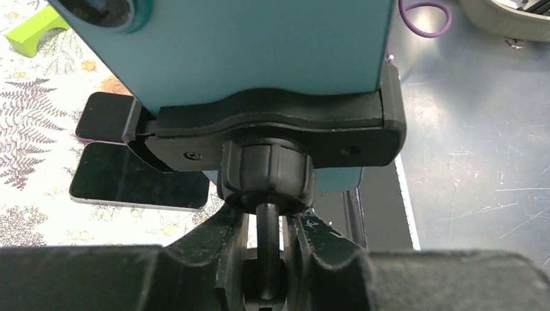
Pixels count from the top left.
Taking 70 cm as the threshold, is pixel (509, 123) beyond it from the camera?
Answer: no
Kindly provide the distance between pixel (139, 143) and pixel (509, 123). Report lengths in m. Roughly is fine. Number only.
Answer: 0.57
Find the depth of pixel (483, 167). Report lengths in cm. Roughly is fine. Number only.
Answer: 43
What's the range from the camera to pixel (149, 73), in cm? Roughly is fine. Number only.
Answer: 9
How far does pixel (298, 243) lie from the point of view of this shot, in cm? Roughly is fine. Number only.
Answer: 8
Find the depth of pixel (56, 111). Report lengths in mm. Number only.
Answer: 369
